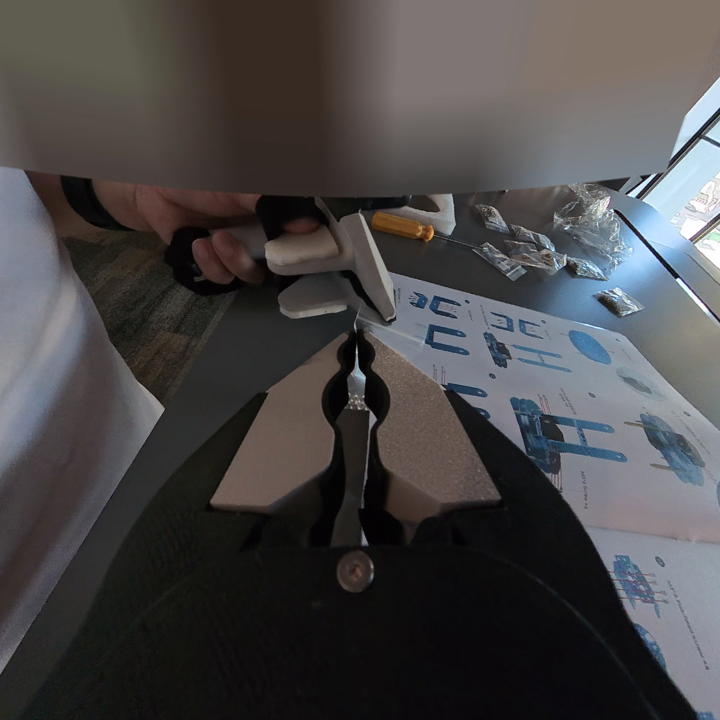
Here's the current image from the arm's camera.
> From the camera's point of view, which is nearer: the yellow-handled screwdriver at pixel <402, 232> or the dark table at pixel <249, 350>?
dark table
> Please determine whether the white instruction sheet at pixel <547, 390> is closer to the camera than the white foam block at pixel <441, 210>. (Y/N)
Y
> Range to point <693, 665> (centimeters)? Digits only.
15.1
